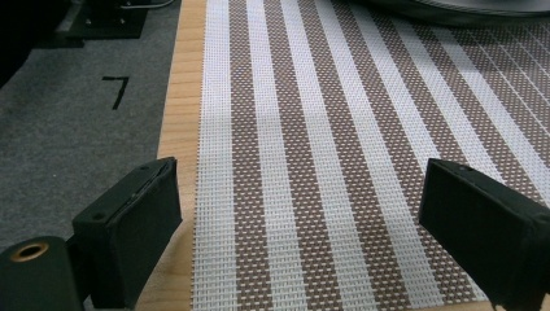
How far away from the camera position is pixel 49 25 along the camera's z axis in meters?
1.190

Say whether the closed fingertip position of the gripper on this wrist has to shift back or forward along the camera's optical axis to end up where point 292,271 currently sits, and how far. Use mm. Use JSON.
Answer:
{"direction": "back", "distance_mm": 17}

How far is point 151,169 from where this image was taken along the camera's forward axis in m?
0.081

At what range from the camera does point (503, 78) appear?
151 millimetres

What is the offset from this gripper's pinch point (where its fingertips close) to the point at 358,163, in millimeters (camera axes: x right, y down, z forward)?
(26, -4, 6)

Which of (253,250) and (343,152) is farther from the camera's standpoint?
(343,152)

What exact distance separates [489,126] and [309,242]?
0.105 metres

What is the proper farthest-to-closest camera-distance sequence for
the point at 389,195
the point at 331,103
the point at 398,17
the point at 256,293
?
the point at 398,17
the point at 331,103
the point at 389,195
the point at 256,293

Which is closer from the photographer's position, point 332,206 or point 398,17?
point 332,206

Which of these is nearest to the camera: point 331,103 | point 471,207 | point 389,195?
point 471,207

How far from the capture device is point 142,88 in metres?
1.085

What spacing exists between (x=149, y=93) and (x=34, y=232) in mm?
571

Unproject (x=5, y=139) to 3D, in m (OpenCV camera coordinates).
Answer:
(-0.922, -0.056, 0.957)

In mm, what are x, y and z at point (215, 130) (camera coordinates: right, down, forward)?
(-27, -11, 127)

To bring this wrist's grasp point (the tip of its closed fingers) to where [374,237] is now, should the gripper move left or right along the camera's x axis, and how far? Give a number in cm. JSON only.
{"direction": "right", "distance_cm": 2.7}

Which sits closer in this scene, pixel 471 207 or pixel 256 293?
pixel 471 207

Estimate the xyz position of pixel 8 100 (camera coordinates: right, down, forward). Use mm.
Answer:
(-999, -207, 1048)

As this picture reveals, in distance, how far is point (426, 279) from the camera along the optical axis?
0.314 feet

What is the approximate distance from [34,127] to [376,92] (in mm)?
1235

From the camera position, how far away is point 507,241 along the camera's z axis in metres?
0.063

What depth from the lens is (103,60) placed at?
3.821ft

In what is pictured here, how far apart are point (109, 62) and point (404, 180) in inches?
52.56

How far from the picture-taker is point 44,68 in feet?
3.731

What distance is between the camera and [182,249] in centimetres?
10.0

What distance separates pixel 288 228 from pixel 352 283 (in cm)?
2.8

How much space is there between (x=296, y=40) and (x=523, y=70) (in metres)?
0.127

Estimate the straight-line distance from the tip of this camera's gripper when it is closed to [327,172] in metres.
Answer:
0.012
